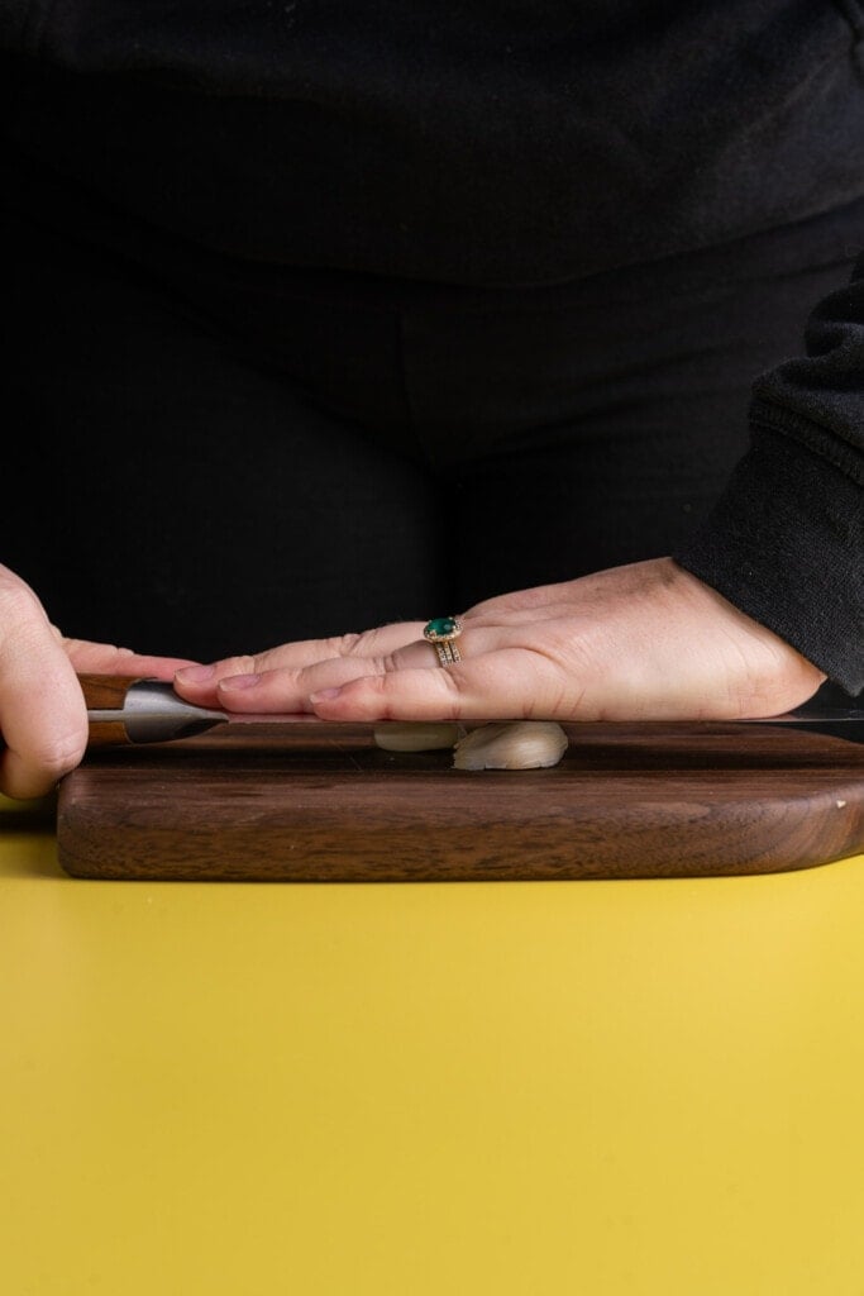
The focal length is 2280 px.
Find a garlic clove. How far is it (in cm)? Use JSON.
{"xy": [511, 746], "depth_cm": 61.2}
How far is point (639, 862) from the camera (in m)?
0.569
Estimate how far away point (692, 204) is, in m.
0.728
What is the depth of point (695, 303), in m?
0.765
